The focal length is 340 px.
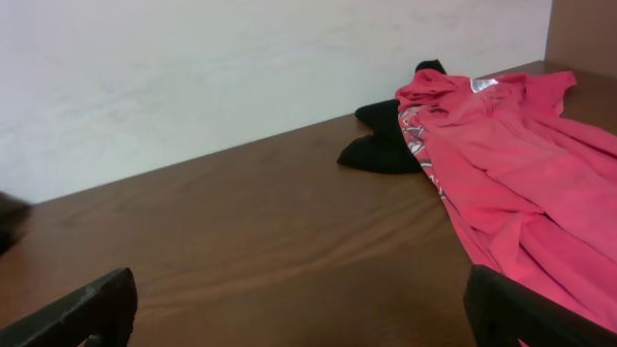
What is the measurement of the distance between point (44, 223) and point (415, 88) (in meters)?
0.64

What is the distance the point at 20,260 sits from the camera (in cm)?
45.0

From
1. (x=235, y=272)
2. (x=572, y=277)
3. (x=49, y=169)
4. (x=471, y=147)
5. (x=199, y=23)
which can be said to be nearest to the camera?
(x=572, y=277)

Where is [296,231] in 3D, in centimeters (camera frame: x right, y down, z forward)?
(-1.4, 6.6, 37.9)

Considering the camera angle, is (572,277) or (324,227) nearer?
(572,277)

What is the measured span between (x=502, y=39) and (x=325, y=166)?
0.42 m

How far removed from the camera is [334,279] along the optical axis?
31.0cm

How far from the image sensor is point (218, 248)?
0.38m

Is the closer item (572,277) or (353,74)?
(572,277)

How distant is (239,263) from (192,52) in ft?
1.18

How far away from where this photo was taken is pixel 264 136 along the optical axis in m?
0.62

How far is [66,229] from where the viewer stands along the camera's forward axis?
495 millimetres

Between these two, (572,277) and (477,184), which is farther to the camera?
(477,184)

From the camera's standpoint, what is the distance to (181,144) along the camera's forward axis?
60.0 cm

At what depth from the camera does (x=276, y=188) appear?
18.31 inches

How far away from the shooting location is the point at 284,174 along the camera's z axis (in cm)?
49.3

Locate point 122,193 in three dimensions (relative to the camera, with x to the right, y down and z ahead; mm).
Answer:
(-315, 34, 555)

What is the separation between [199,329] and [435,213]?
257 millimetres

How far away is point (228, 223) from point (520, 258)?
0.31m

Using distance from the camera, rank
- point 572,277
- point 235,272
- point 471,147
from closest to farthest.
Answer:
point 572,277
point 235,272
point 471,147

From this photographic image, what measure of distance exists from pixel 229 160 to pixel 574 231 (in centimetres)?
46.4

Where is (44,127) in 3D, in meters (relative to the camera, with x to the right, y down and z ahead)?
(-0.445, -0.078, 0.546)

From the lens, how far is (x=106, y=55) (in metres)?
0.51
